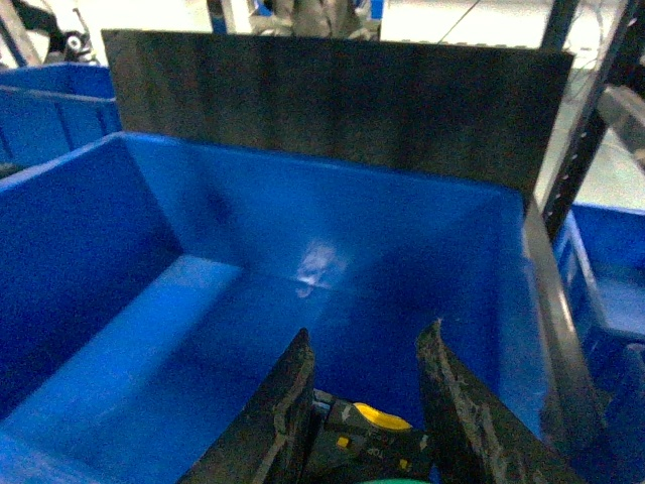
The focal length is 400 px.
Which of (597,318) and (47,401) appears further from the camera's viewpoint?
(597,318)

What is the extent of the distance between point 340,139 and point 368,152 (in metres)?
0.032

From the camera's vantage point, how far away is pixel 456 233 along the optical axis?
0.409m

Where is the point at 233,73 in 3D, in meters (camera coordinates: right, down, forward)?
(-0.101, -0.184, 0.421)

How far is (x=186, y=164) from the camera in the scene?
482 mm

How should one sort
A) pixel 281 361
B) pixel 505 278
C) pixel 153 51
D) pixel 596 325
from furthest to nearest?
pixel 596 325
pixel 153 51
pixel 505 278
pixel 281 361

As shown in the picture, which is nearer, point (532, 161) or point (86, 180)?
point (532, 161)

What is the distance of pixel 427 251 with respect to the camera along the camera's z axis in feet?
1.417

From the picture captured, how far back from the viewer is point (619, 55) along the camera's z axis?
0.646 metres

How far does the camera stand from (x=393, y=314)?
470 millimetres

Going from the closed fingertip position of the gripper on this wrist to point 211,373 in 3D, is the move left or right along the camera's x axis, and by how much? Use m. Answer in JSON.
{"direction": "left", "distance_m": 0.132}

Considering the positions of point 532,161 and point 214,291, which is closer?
point 532,161

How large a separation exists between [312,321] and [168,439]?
7.30 inches

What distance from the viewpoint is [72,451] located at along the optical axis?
0.353 m

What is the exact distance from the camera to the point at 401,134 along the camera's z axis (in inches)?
15.52

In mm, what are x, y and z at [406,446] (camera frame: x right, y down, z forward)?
(17, 43, 89)

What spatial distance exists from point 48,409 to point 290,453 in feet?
1.387

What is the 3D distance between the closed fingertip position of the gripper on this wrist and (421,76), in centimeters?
32.6

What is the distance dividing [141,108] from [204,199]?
129mm

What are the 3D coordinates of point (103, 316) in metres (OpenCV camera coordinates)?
(-0.268, 0.078, 0.476)

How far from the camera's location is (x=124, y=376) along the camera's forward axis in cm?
41.2

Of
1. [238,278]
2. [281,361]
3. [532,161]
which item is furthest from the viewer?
[238,278]

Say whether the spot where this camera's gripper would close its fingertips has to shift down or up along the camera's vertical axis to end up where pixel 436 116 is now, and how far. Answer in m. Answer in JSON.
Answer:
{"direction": "up", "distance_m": 0.147}

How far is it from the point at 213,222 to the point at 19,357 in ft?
0.820

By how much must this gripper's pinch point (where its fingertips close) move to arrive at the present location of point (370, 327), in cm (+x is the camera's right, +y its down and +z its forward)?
(3.6, 6.4, 35.4)

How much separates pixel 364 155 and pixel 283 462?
1.239 ft

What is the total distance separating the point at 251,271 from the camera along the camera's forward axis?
1.760ft
